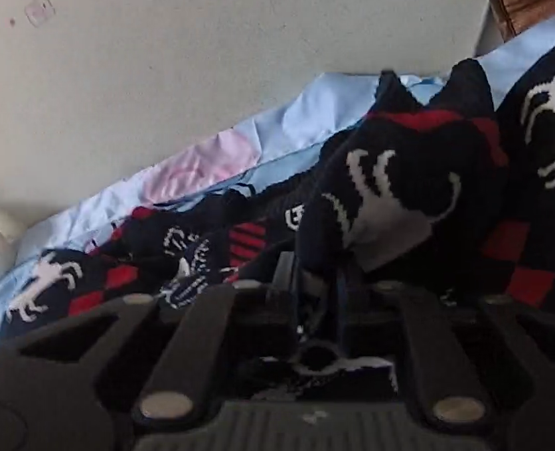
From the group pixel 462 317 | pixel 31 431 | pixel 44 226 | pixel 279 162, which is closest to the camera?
pixel 31 431

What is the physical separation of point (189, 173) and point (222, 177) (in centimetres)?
4.3

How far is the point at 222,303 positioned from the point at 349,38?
1.054 feet

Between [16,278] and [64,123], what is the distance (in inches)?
6.99

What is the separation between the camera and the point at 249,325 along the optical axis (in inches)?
3.66

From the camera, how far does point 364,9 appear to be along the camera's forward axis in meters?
0.344

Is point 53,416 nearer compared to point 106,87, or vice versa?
point 53,416

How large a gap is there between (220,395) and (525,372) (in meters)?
0.043

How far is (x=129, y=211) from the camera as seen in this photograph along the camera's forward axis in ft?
1.523

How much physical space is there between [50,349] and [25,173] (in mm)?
544

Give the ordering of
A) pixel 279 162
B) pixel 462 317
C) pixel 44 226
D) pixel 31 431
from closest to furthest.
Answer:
pixel 31 431
pixel 462 317
pixel 279 162
pixel 44 226

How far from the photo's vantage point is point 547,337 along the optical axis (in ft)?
0.233

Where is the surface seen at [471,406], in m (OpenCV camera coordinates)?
(0.025, 0.025, 0.059)

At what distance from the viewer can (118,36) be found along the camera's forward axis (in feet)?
1.302

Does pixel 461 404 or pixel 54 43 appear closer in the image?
pixel 461 404

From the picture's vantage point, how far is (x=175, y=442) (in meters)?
0.056

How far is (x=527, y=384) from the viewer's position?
6.1 centimetres

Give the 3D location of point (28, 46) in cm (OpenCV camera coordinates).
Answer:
(-24.8, -16.5, 41.9)

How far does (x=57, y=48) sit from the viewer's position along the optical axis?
0.416 metres

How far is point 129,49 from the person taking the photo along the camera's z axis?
1.329ft

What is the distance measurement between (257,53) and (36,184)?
0.334m

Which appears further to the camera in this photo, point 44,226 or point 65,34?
point 44,226

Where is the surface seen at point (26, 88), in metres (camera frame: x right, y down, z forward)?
(-0.264, -0.132, 0.454)
